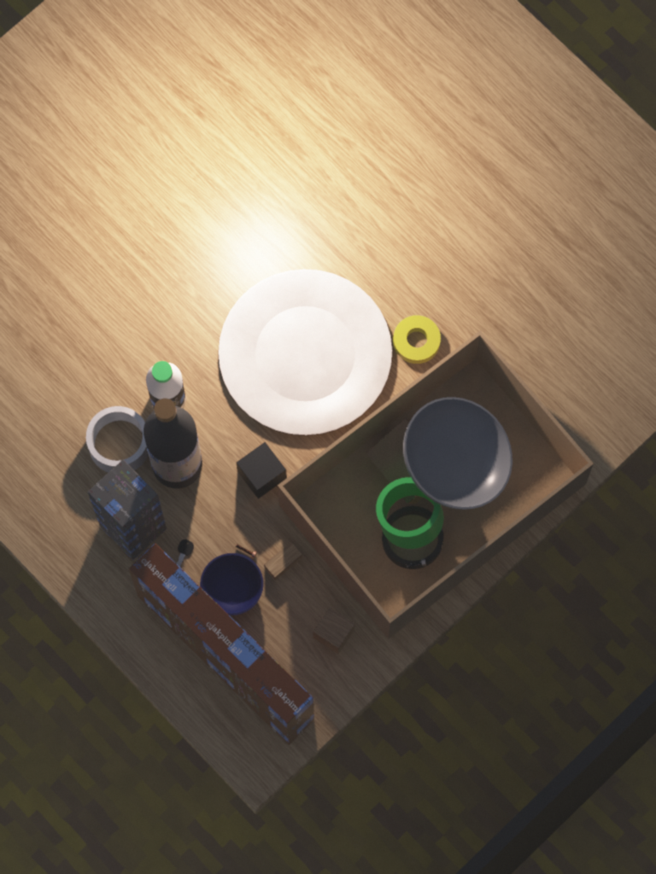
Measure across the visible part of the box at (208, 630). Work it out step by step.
Real size ≈ 34.5 cm
Opposite edges: (137, 560), (306, 726)
Size in the image = √((306 − 137)² + (726 − 560)²) = 237 px
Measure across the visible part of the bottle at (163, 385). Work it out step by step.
Real size ≈ 5.1 cm
Opposite edges: (148, 389), (182, 382)
Size in the image = √((182 − 148)² + (389 − 382)²) = 35 px
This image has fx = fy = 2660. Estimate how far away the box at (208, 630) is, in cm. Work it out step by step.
Distance = focal length × real size / size in the image = 2660 × 34.5 / 237 = 387.2 cm
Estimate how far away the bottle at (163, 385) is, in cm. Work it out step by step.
Distance = focal length × real size / size in the image = 2660 × 5.1 / 35 = 387.6 cm
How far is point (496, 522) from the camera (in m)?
3.967
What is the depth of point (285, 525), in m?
3.970
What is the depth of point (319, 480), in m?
3.985
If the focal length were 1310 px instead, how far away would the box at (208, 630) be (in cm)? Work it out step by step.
Distance = focal length × real size / size in the image = 1310 × 34.5 / 237 = 190.7 cm
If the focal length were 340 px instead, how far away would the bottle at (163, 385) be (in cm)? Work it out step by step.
Distance = focal length × real size / size in the image = 340 × 5.1 / 35 = 49.5 cm
